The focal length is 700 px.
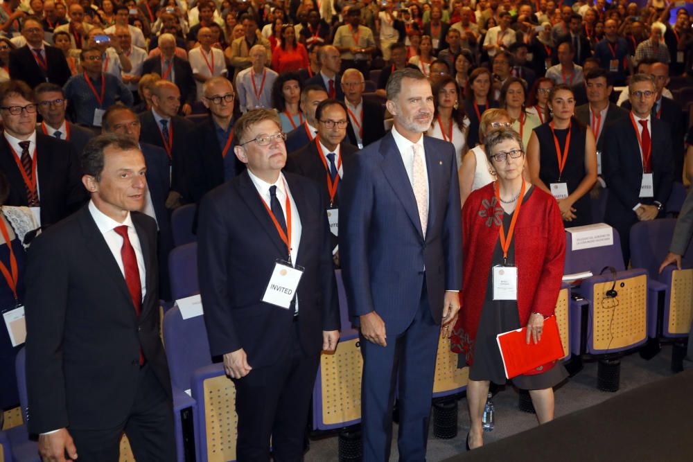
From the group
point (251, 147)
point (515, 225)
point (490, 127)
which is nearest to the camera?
point (251, 147)

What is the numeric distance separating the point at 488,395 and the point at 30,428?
2.40 m

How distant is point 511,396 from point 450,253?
57.6 inches

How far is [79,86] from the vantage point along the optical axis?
6.61 meters

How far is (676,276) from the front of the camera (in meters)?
4.12

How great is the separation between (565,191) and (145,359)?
3278 millimetres

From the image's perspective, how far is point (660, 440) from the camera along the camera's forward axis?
4.70 ft

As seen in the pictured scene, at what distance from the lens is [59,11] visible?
9758 mm

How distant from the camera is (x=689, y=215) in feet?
13.0

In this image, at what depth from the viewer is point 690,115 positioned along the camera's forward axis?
7922 mm

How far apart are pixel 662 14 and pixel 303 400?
1290 centimetres

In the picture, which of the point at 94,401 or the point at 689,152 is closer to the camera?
the point at 94,401

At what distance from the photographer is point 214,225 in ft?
8.55

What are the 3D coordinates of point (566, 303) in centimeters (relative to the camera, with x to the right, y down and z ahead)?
(120, 39, 384)

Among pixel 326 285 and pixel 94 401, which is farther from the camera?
pixel 326 285

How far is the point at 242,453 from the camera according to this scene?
280 centimetres

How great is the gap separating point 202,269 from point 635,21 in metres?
11.5

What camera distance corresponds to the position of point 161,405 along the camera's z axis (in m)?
2.46

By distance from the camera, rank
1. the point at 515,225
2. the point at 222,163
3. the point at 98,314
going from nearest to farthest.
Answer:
the point at 98,314, the point at 515,225, the point at 222,163

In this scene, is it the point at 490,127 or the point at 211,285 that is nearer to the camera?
the point at 211,285

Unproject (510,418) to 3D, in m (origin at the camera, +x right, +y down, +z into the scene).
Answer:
(0.90, 1.02, 3.85)

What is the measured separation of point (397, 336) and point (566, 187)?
7.56ft

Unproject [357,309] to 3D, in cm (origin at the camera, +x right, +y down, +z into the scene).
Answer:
(5, 32, 288)
